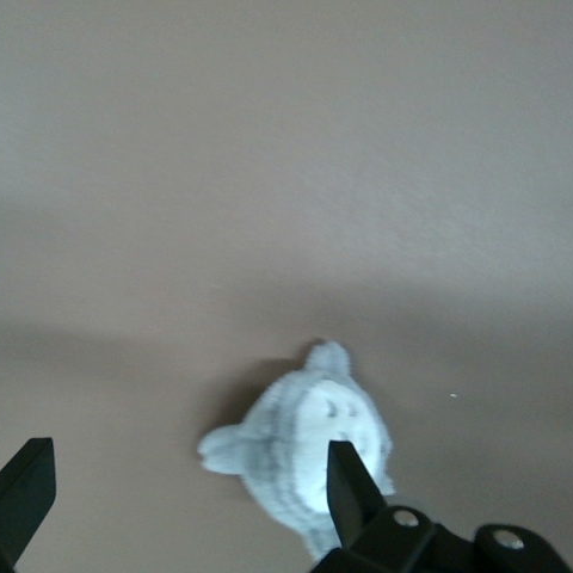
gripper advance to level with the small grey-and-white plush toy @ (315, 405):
8.4 cm
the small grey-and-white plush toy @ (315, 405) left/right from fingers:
right by 6.2 cm
